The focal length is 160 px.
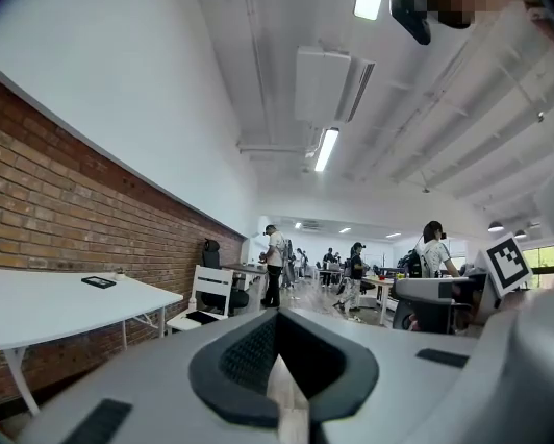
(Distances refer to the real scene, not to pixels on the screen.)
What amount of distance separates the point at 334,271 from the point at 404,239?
284.0cm

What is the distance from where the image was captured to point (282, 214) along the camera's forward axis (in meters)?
4.046

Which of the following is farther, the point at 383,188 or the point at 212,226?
the point at 383,188

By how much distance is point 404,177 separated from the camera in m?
3.366

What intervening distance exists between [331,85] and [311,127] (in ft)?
2.675

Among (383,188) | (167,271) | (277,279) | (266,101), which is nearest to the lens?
(167,271)

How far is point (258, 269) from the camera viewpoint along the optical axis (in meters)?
2.851

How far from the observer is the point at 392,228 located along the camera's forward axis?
3837 mm

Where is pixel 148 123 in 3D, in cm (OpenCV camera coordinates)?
(-84.9, -66.6, 77.3)

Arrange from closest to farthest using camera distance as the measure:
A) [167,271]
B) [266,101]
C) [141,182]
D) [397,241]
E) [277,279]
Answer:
[141,182]
[167,271]
[266,101]
[277,279]
[397,241]

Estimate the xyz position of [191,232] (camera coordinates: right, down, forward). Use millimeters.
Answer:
(-995, 123, 1680)

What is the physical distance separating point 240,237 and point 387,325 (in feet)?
11.038

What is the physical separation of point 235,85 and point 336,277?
19.793 feet

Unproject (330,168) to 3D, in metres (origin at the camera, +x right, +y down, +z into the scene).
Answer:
(1.349, -1.357, 3.760)

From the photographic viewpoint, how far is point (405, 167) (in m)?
3.170

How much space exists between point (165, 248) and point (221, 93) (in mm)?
1938

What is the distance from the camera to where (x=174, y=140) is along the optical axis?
1.063 meters

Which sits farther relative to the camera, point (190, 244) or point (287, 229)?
point (287, 229)

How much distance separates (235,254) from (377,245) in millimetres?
4747

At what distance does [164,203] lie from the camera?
1211 mm

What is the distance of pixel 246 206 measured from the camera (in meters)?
3.355

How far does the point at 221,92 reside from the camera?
5.244 ft
